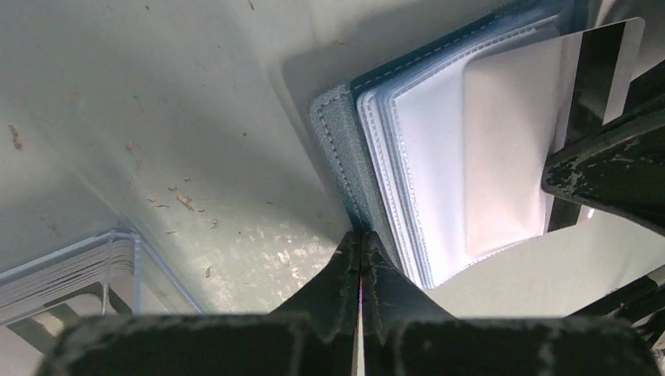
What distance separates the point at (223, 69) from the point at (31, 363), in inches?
Roughly 4.0 inches in a straight line.
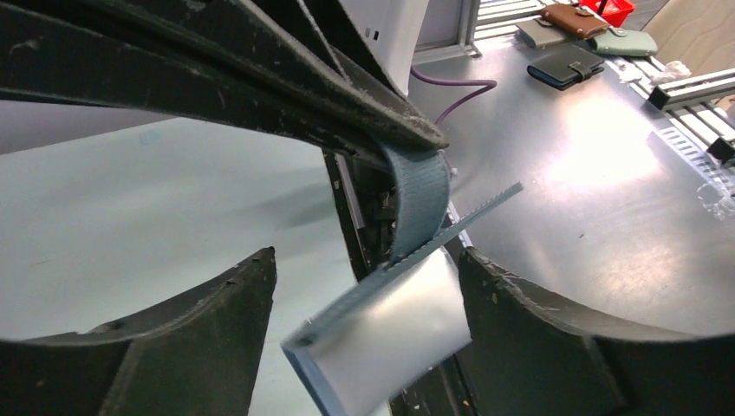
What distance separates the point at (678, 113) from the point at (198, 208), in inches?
Roughly 28.8 inches in a straight line.
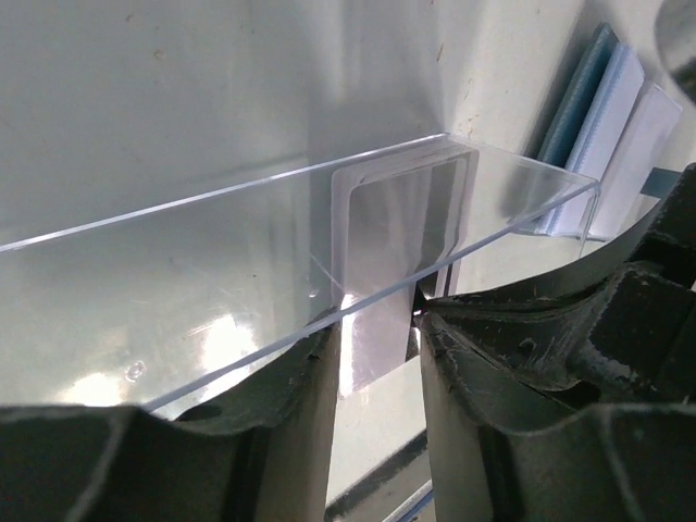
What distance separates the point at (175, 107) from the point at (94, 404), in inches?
Roughly 3.2 inches in a straight line.
